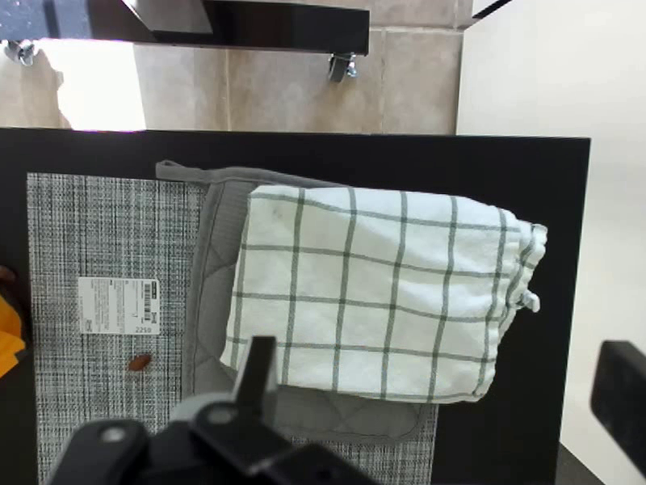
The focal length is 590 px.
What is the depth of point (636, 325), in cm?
62.6
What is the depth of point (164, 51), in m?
1.212
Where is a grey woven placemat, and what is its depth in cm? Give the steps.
Position in the image: (113, 225)
Endpoints: (33, 326), (182, 326)
Apparent span = 182 - 33 = 149 px
Actual span ~ 11.4 cm
Distance from the camera = focal length * actual span / apparent span = 590 * 11.4 / 149 = 45.1 cm
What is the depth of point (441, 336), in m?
0.462
